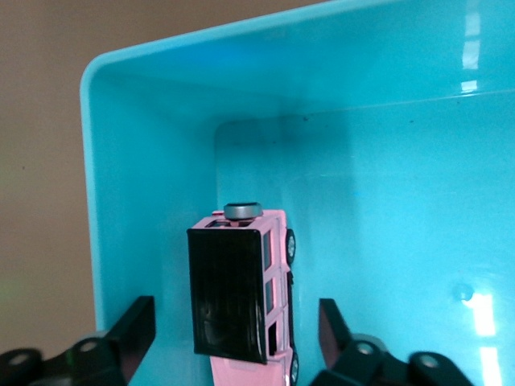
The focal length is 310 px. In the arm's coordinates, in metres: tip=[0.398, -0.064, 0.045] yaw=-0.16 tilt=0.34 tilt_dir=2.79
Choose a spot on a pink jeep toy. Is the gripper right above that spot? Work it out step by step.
Pink jeep toy: at (241, 297)
Going straight down, the gripper lands at: (238, 307)
Error right in the picture ≈ 0.005 m
Error up in the picture ≈ 0.009 m
Picture right, in the arm's axes = (cos(yaw), sin(yaw)) = (cos(-0.16), sin(-0.16)) = (0.987, -0.159)
Picture up, in the arm's axes = (-sin(yaw), cos(yaw)) = (0.159, 0.987)
Move = error right * picture right + error up * picture up = 0.005 * (0.987, -0.159) + 0.009 * (0.159, 0.987) = (0.006, 0.008) m
Target = tip + move = (0.398, -0.064) + (0.006, 0.008) = (0.404, -0.056) m
Length of the move = sqrt(0.006^2 + 0.008^2) = 0.010 m
Lined up (within 0.02 m)? 0.010 < 0.02, so yes
